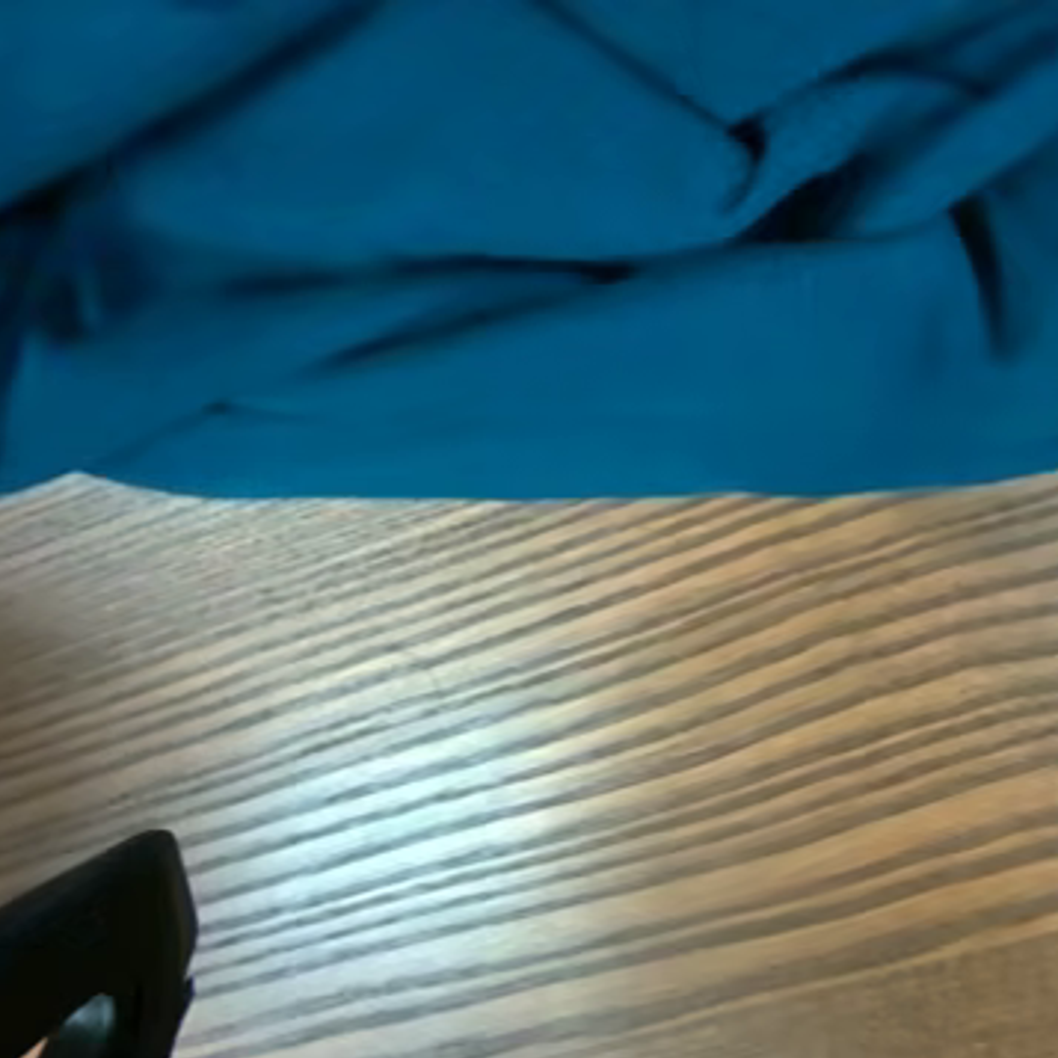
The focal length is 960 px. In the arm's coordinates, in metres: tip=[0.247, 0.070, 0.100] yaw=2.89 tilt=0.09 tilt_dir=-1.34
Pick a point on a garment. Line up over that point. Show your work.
Garment: at (191, 247)
Where the gripper would land: (692, 513)
Offset right in the image ≈ -0.094 m
Offset up in the image ≈ 0.053 m
Image right, in the arm's axes = (cos(yaw), sin(yaw)) = (cos(2.89), sin(2.89)) = (-0.969, 0.249)
Image up, in the arm's axes = (-sin(yaw), cos(yaw)) = (-0.249, -0.969)
Move = offset right × image right + offset up × image up = -0.094 × (-0.969, 0.249) + 0.053 × (-0.249, -0.969) = (0.078, -0.075) m
Goal = tip + move = (0.247, 0.070) + (0.078, -0.075) = (0.325, -0.005) m
Distance to move = √(0.078² + (-0.075)²) = 0.108 m
Lined up before moving (within 0.02 m)? 0.108 ≥ 0.02, so no
